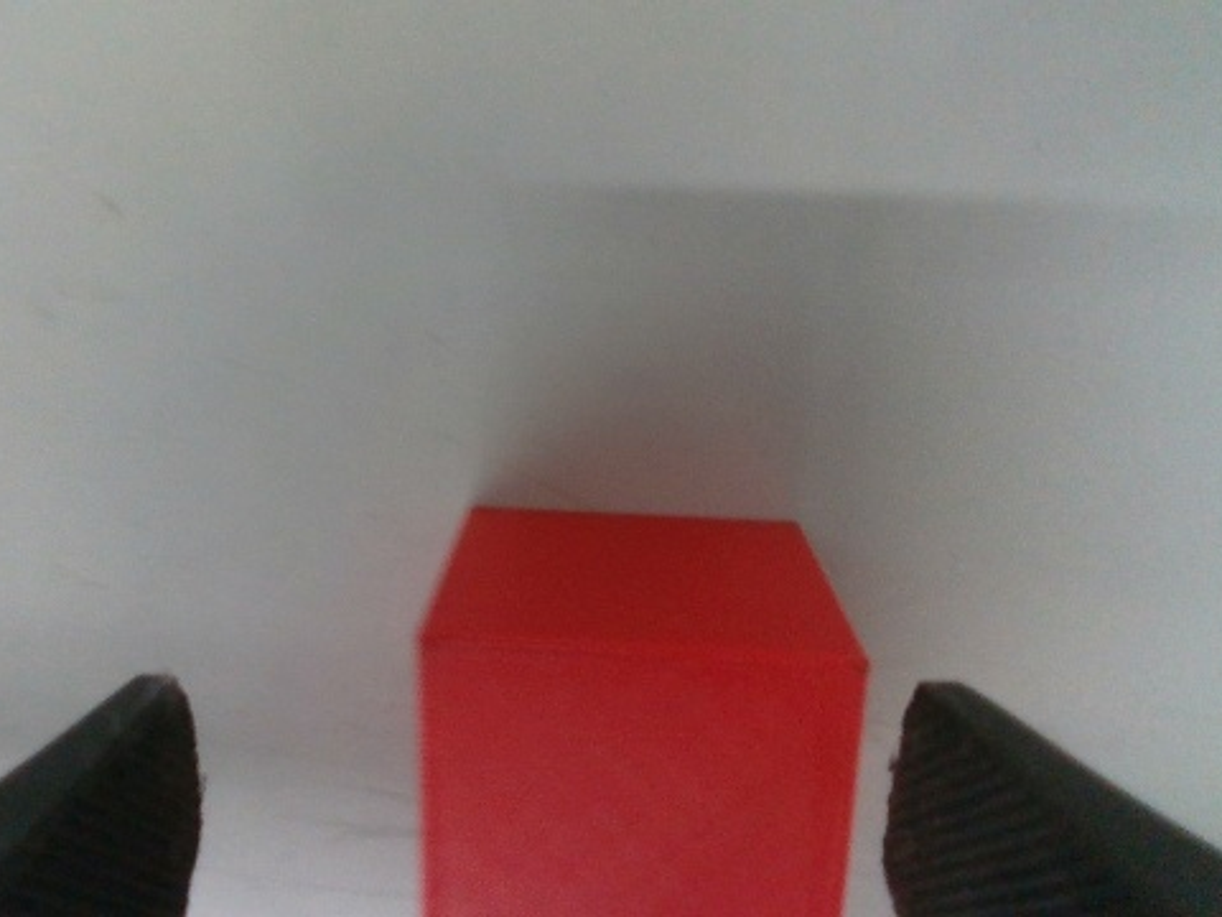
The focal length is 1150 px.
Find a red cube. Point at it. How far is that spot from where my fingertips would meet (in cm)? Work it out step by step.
Where the fingertips would meet: pixel (533, 775), depth: about 11.9 cm
Red cube: pixel (645, 666), depth: about 13.2 cm
Ahead = object depth - fingertip depth = 13.2 - 11.9 = 1.3 cm
Right of the fingertips: about 1.4 cm
Down from the fingertips: about -0.9 cm
Straight-line distance = sqrt(ahead^2 + right^2 + down^2) = sqrt(1.3^2 + 1.4^2 + (-0.9)^2) = 2.1 cm
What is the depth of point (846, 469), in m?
0.166
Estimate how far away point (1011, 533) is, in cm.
16.6
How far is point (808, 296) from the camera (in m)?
0.161
